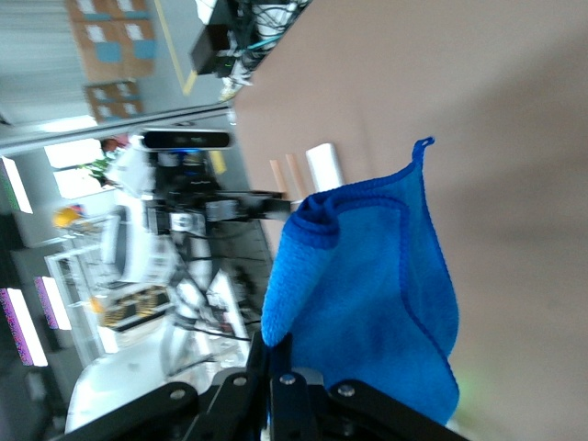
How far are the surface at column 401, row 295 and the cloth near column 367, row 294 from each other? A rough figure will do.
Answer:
19 mm
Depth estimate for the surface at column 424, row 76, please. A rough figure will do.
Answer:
614 mm
